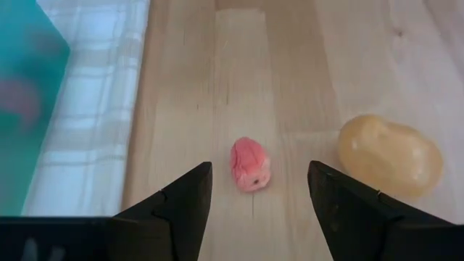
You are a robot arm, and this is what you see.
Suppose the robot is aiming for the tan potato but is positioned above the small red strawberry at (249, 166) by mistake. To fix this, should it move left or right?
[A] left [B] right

B

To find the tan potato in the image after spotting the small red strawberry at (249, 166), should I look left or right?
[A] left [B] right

B

